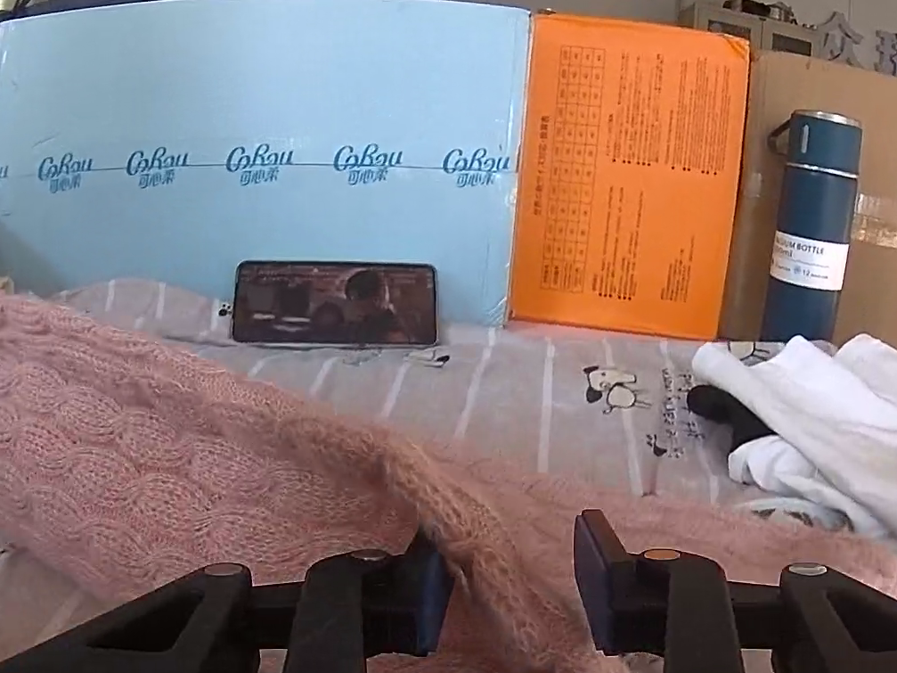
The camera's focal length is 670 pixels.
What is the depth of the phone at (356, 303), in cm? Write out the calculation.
Physical size ≈ 15.9 cm
Edge pixels: (232, 302), (436, 305)
Size in the image = √((436 - 232)² + (305 - 302)²) = 204 px
Distance from the camera = focal length · physical size / size in the image = 670 · 15.9 / 204 = 52.2 cm
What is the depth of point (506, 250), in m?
0.54
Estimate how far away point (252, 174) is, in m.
0.47
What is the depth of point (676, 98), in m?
0.53
